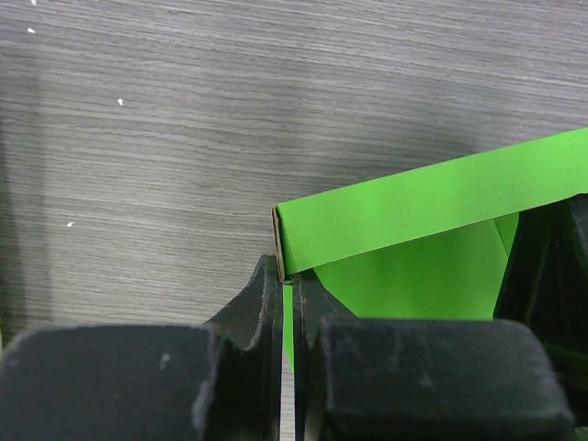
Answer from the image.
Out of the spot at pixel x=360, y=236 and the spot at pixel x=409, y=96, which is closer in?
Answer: the spot at pixel x=360, y=236
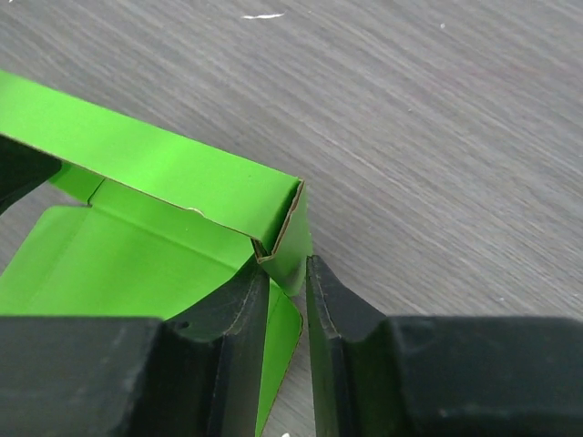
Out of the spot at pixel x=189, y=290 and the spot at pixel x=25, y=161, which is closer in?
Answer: the spot at pixel x=25, y=161
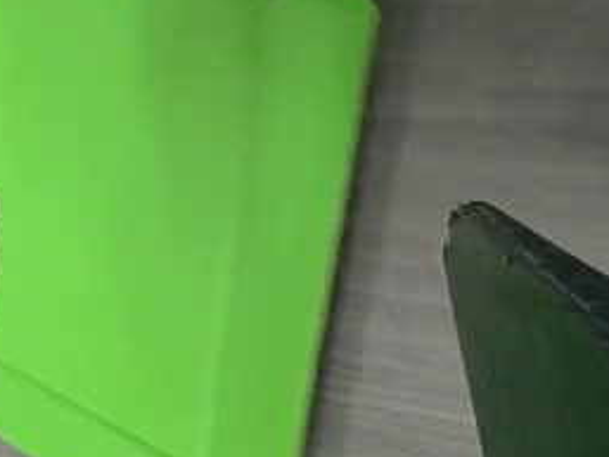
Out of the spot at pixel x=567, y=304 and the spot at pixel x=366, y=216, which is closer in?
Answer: the spot at pixel x=567, y=304
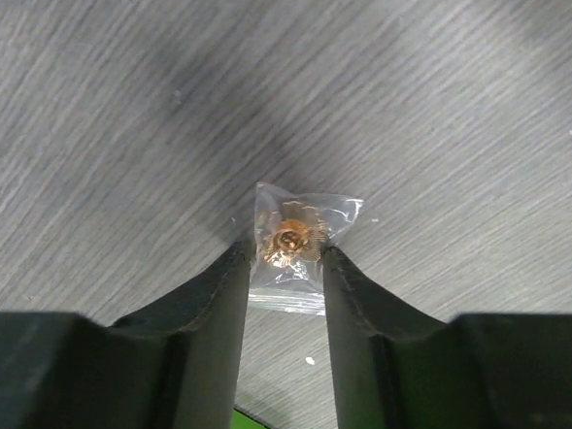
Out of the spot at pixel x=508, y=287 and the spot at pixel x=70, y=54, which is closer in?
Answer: the spot at pixel x=70, y=54
